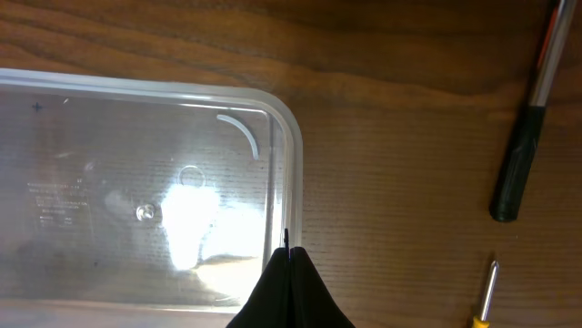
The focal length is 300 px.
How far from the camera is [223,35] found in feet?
0.607

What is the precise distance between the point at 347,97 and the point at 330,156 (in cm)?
4.1

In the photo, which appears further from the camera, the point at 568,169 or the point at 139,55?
the point at 568,169

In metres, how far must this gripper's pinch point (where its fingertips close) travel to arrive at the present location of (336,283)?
0.151

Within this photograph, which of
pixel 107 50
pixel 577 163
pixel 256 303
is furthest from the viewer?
pixel 577 163

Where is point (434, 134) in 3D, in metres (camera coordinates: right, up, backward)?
(0.101, 0.019, -0.203)

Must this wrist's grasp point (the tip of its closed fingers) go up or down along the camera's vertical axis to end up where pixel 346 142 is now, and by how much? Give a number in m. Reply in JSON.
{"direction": "up", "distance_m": 0.049}

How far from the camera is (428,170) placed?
20.9cm

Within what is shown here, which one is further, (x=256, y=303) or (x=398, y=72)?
(x=398, y=72)

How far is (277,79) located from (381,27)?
73mm

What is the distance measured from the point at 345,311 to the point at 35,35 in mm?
288

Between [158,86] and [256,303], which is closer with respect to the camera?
[256,303]

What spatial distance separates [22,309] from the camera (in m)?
0.226

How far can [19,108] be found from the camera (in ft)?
0.629

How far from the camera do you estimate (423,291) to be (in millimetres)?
232

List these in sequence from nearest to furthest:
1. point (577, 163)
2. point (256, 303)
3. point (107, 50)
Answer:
point (256, 303) < point (107, 50) < point (577, 163)

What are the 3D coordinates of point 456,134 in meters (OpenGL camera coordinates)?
(0.117, 0.020, -0.204)

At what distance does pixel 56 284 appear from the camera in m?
0.222

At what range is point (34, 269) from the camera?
219 mm

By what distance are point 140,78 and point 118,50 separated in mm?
21

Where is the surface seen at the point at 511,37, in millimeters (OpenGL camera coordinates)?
(145, 81, -189)

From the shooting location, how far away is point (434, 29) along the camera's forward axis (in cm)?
18.7

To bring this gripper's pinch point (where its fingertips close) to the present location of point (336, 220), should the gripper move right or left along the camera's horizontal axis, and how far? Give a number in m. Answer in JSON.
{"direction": "right", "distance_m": 0.036}

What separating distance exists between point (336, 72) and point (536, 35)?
132 millimetres

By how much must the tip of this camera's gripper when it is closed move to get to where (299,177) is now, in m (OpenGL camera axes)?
(0.008, 0.025, -0.112)

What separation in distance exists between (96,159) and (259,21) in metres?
0.144

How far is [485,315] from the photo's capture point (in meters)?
0.233
